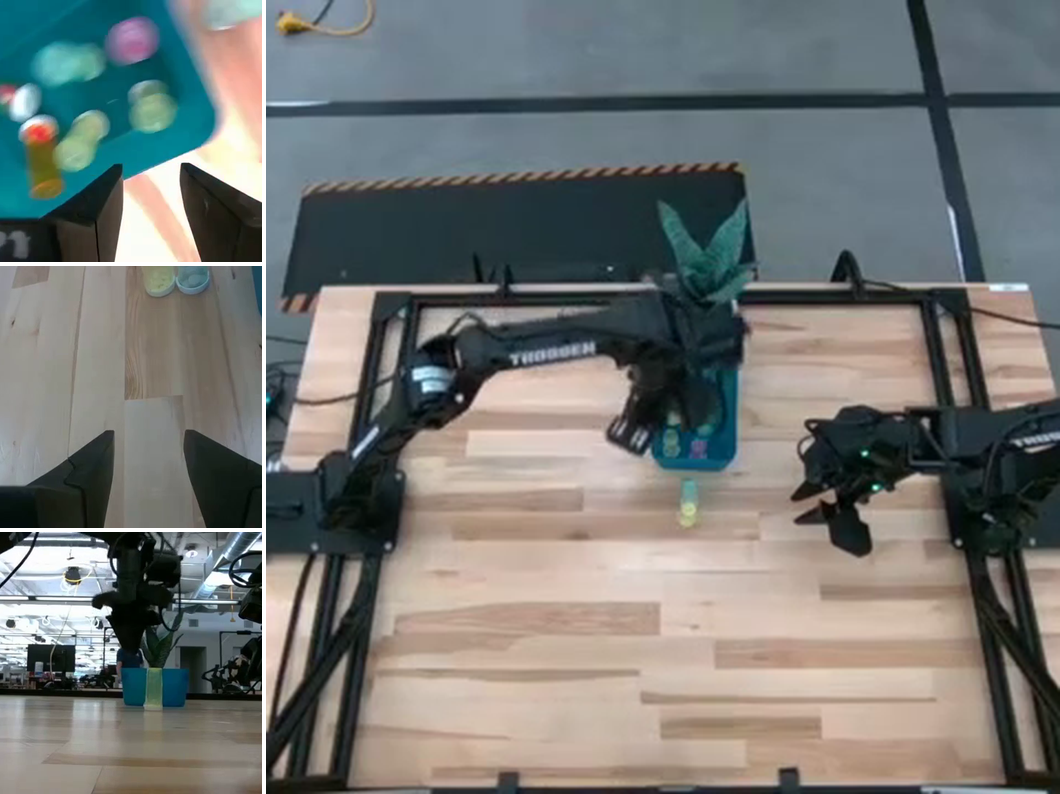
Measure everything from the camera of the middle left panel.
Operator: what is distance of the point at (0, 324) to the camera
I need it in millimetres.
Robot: 248mm
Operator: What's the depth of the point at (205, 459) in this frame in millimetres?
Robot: 84mm
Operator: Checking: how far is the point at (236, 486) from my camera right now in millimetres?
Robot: 65mm
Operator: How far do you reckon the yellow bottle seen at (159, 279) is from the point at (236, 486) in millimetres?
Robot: 200mm
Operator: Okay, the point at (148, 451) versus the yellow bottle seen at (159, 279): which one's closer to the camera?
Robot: the point at (148, 451)
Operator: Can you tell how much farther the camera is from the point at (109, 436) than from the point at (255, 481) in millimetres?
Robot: 36mm
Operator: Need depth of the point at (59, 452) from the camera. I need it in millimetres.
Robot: 179mm
